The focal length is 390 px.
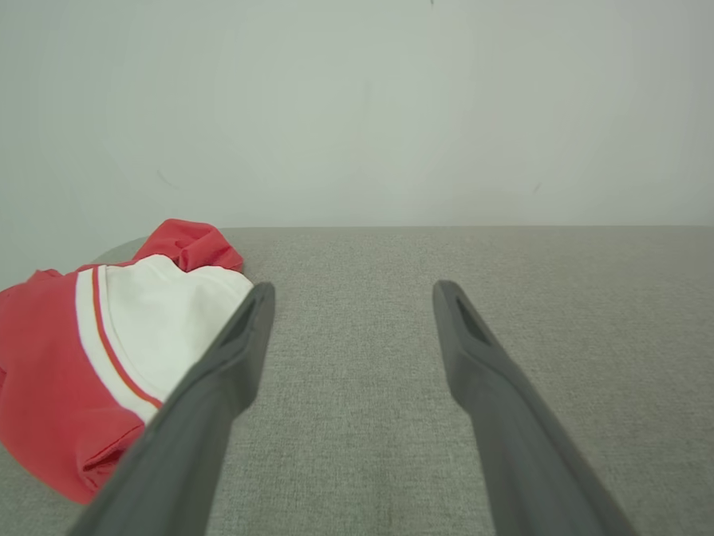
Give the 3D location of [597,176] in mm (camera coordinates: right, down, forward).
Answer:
(374, -142, 602)

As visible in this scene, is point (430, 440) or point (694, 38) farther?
point (694, 38)

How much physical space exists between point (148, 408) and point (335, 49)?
50.4cm

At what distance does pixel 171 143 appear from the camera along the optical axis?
0.576 m

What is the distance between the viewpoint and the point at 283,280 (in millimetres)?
347

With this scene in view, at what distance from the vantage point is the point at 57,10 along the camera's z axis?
49.9 cm

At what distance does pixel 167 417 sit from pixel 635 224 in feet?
2.501

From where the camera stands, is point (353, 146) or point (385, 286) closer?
point (385, 286)

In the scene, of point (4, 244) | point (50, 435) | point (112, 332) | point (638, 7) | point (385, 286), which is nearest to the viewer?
point (50, 435)

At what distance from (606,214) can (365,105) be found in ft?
1.393

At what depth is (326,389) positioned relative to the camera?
23.6 cm

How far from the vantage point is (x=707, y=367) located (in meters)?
0.244

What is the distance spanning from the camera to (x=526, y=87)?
1.789 ft

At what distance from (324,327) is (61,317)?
167 millimetres

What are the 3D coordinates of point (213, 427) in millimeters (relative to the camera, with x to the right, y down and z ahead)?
(-26, 29, 69)

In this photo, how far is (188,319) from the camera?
0.234 m

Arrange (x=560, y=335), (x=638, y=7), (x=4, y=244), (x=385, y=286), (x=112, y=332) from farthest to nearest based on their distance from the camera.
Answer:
(x=4, y=244), (x=638, y=7), (x=385, y=286), (x=560, y=335), (x=112, y=332)

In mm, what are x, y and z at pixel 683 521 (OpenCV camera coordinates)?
(153, 118, 170)

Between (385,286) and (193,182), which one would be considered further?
(193,182)

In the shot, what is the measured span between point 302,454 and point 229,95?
51.1 cm

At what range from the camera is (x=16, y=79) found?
535mm

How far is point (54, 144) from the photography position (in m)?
0.575

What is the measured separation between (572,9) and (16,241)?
928mm
